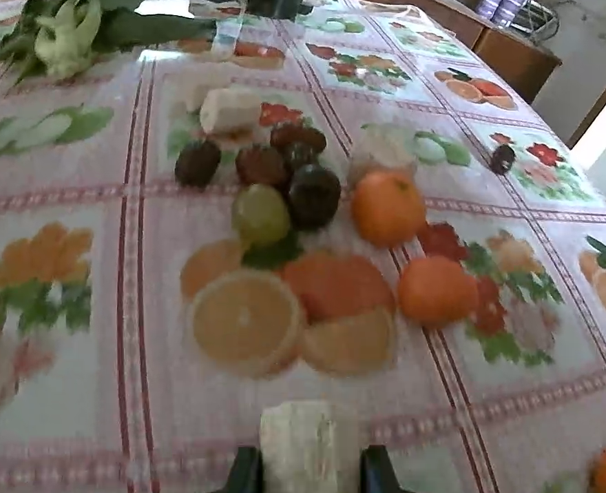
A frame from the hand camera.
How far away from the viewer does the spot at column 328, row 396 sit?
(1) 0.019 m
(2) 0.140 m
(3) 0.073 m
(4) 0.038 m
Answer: 2
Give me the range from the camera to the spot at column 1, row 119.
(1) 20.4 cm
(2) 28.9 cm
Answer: 1
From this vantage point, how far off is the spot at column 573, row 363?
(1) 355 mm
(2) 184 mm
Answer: 2
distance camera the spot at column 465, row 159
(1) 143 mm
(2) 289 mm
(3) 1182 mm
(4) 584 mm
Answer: 2
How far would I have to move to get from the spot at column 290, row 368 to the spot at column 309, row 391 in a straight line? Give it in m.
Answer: 0.011 m.
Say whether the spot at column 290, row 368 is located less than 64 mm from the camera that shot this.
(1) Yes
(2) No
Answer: 2
